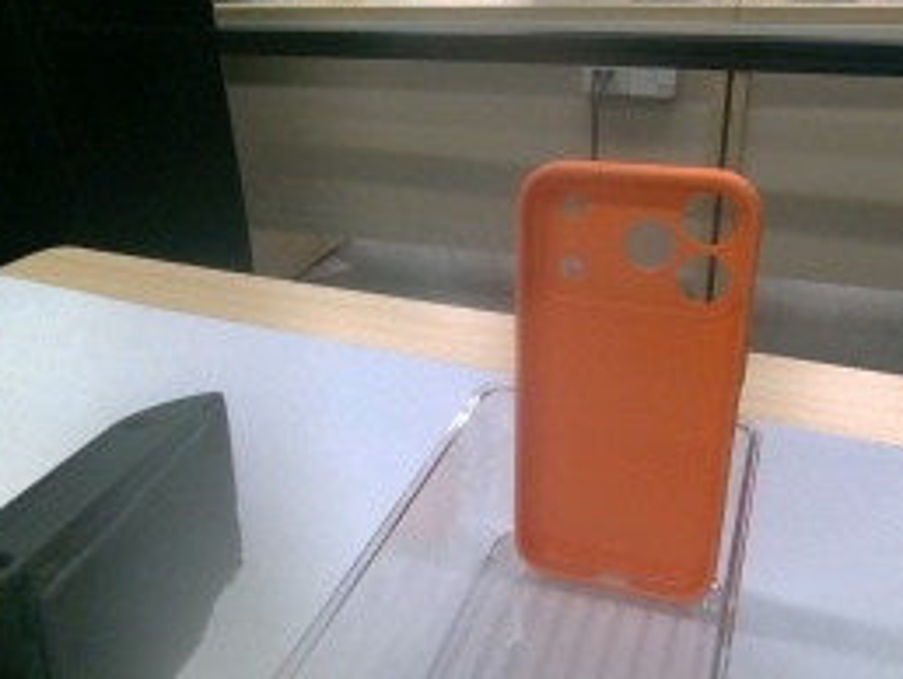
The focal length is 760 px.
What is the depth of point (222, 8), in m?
1.473
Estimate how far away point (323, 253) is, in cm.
228.8
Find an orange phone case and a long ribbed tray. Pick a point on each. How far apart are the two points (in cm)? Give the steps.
Orange phone case: at (638, 236), depth ≈ 23.9 cm
Long ribbed tray: at (477, 677), depth ≈ 25.7 cm
Difference in the image plane ≈ 15.5 cm
Depth difference = 25.7 − 23.9 = 1.8 cm
Total distance = √(difference in the image plane² + depth difference²) = √(15.5² + 1.8²) = 15.6 cm
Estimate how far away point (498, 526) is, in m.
0.319
